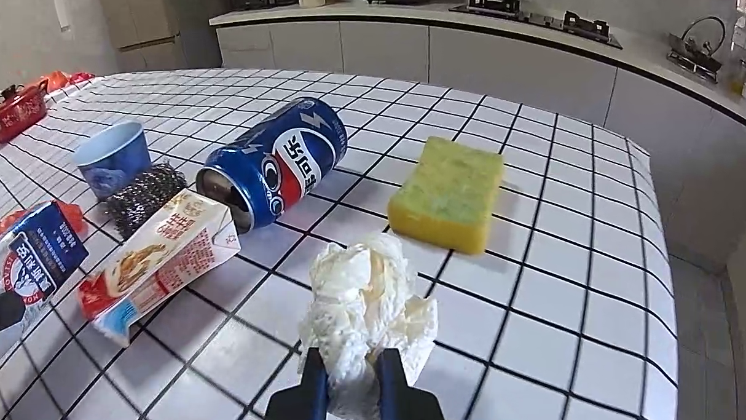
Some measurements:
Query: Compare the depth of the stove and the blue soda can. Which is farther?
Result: the stove
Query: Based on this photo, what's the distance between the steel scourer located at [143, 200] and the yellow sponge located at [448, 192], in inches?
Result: 8.4 inches
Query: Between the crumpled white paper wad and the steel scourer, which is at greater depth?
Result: the steel scourer
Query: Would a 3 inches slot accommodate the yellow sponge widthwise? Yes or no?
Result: yes
